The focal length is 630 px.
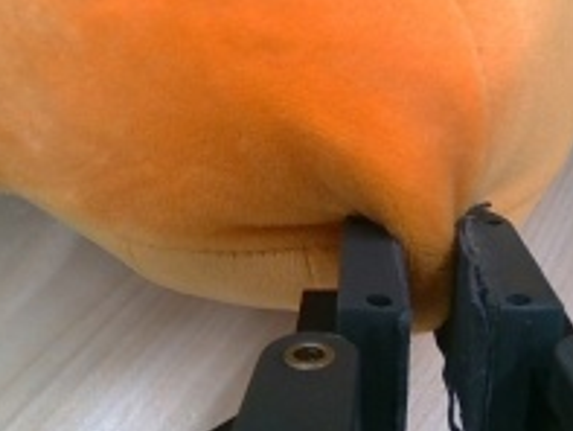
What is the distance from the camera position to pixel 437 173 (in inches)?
3.52

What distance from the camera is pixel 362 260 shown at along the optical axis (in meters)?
0.088

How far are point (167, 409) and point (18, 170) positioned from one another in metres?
0.065

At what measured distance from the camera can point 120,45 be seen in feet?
0.309

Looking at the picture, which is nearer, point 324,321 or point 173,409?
point 324,321

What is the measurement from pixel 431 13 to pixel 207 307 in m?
0.102

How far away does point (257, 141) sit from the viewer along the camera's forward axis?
0.093 metres

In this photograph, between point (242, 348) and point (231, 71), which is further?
point (242, 348)

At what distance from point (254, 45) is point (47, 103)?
3.6 cm

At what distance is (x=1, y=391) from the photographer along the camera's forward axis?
0.151m

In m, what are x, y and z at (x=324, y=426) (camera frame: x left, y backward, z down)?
(-0.004, -0.060, 0.020)

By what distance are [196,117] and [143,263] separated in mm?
40

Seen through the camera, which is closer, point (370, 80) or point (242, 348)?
point (370, 80)

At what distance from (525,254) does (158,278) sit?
72 millimetres

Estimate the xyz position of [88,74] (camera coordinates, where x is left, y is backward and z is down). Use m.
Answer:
(0.029, -0.098, -0.021)

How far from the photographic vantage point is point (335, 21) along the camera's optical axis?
8.5 cm

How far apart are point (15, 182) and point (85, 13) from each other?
39 mm

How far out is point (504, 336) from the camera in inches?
2.89

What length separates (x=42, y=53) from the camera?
0.327 ft

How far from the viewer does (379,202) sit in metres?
0.091

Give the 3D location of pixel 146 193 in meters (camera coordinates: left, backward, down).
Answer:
(0.022, -0.104, -0.003)
